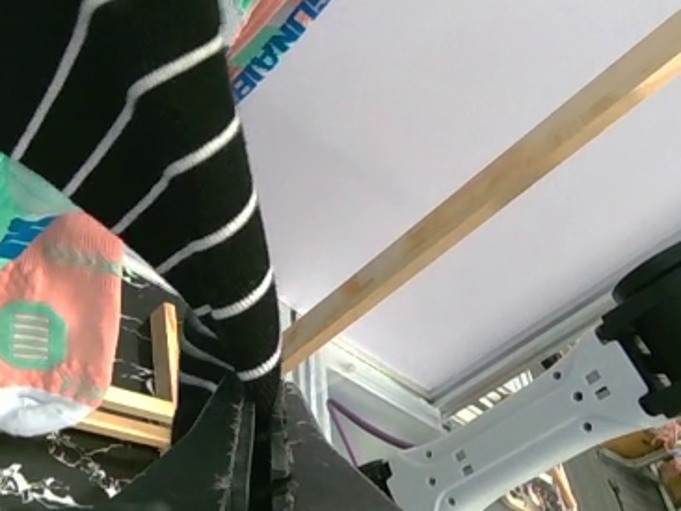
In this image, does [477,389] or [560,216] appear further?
[477,389]

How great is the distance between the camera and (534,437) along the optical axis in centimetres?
45.7

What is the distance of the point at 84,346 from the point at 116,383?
0.561ft

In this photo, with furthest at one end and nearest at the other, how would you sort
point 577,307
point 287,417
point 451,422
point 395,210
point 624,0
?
point 451,422 > point 577,307 > point 395,210 > point 624,0 > point 287,417

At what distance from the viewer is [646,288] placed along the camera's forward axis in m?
0.416

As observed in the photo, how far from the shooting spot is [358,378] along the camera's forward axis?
33.89 inches

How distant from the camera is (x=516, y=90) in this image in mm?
695

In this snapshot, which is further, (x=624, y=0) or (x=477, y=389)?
(x=477, y=389)

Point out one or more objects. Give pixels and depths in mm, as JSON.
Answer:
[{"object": "bar", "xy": [572, 112], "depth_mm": 403}]

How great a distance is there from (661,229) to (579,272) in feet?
0.311

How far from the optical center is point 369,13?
2.065ft

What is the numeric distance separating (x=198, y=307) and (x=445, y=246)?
1.123ft

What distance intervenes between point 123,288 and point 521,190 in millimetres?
392

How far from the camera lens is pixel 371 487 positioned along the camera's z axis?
87mm

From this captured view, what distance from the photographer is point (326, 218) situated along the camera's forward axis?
775 mm

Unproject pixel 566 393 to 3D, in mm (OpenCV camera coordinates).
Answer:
(136, 84, 447)

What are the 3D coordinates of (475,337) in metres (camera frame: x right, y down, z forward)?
(0.165, 0.102, 0.913)

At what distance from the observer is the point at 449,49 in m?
0.661
